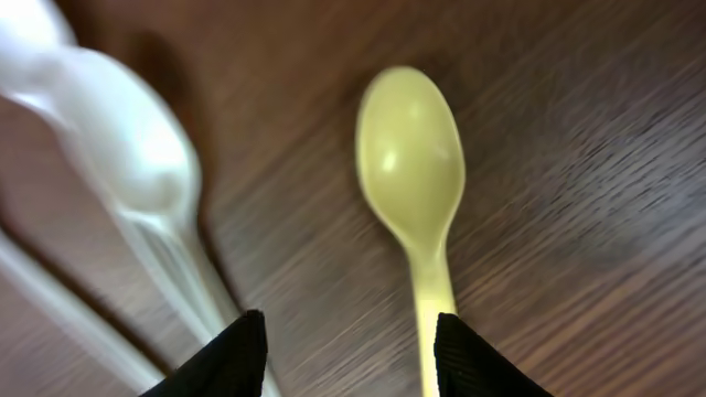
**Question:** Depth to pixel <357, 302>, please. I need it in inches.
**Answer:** Somewhere near 5.3 inches.

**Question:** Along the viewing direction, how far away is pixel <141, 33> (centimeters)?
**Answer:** Around 12.4 centimeters.

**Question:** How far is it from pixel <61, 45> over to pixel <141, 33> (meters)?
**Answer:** Approximately 0.026 meters.

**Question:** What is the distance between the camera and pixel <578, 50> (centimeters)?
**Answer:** Depth: 11.2 centimeters.

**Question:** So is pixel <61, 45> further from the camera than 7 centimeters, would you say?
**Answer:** Yes

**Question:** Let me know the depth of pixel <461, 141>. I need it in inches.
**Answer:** That's 4.7 inches.

